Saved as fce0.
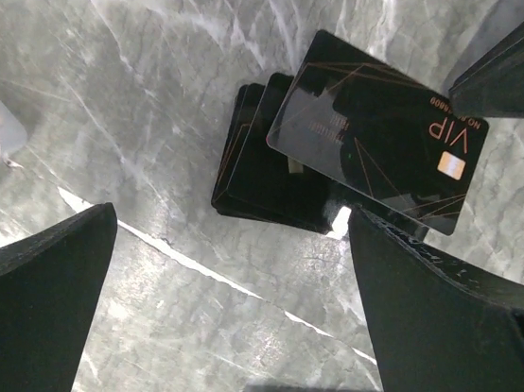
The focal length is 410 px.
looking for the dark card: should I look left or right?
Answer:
right
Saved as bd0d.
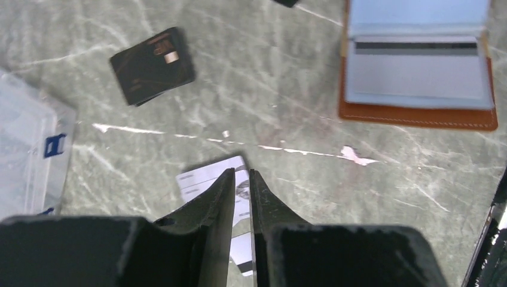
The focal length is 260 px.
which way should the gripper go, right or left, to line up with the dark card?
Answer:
left
